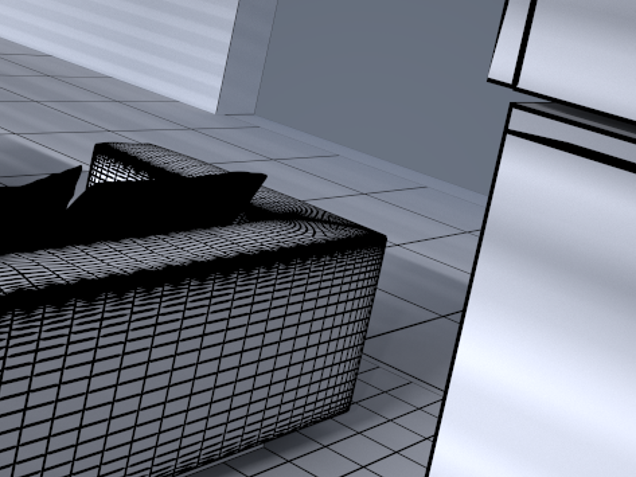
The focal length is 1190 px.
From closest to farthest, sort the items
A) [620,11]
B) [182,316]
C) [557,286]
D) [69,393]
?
[620,11] → [557,286] → [69,393] → [182,316]

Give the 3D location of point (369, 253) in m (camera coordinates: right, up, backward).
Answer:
(0.13, -0.03, -2.99)

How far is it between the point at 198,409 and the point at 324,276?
44cm

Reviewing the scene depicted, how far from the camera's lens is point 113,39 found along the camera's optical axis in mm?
7647

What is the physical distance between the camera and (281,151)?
6530 mm

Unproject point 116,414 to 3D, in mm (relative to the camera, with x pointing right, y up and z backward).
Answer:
(-392, -335, -2423)

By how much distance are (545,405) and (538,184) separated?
0.16 metres

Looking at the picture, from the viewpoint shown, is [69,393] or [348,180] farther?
[348,180]

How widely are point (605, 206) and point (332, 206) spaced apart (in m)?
4.72

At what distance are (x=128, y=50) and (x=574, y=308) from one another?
696 centimetres

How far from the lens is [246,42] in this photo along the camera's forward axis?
7177 millimetres

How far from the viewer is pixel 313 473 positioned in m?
2.96

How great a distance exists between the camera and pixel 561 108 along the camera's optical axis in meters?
0.91

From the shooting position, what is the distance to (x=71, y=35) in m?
7.88

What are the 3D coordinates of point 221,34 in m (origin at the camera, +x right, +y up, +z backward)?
(-0.59, 1.23, -7.10)

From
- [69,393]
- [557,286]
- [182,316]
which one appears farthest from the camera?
[182,316]

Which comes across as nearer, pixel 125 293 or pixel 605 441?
pixel 605 441

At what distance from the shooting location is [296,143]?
22.4 ft

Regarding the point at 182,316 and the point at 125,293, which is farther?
the point at 182,316

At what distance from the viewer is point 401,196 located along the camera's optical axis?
238 inches

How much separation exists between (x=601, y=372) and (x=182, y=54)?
261 inches

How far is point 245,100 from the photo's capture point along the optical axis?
7.35m

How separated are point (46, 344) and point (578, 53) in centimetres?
155
